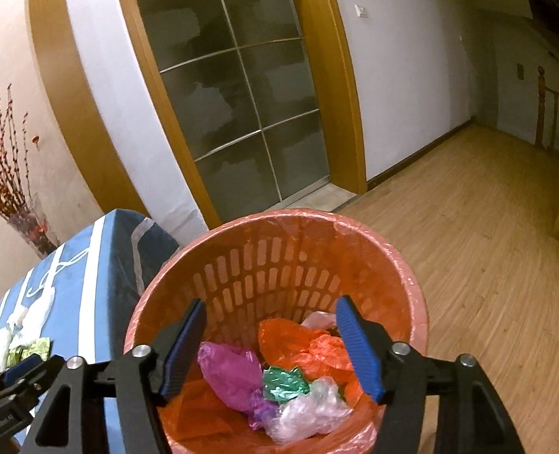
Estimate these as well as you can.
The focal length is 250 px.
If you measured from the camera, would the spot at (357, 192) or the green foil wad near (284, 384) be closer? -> The green foil wad near (284, 384)
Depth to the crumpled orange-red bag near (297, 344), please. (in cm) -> Approx. 32.0 centimeters
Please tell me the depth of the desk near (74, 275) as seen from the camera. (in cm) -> Approx. 29.6 centimeters
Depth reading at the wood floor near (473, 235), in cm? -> Approx. 108.4 centimeters
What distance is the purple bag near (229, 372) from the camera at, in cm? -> Approx. 27.9 centimeters
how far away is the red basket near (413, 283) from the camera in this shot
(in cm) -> Approx. 17.7 centimeters
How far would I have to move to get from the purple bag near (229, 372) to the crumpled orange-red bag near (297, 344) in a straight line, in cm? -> Approx. 10.3 centimeters
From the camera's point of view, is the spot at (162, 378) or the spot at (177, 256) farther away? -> The spot at (177, 256)
